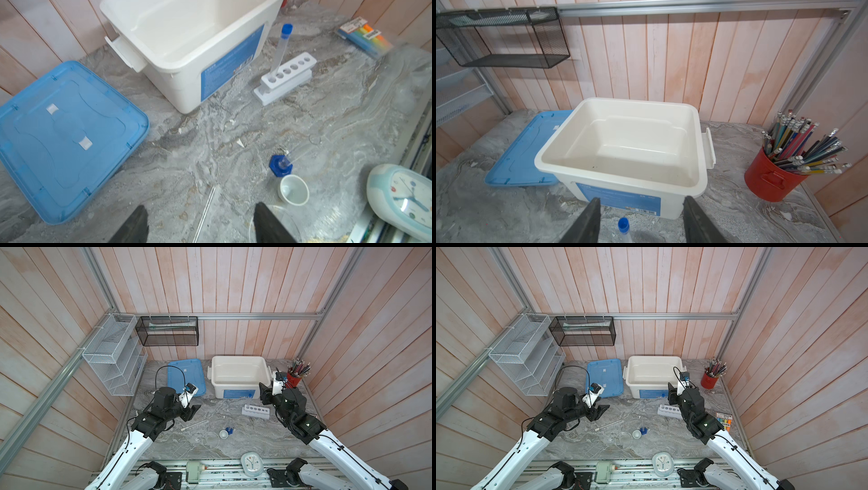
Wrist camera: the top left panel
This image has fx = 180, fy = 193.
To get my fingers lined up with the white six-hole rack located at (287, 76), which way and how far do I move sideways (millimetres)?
197 mm right.
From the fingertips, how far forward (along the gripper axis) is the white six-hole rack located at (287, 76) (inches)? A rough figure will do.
12 in.
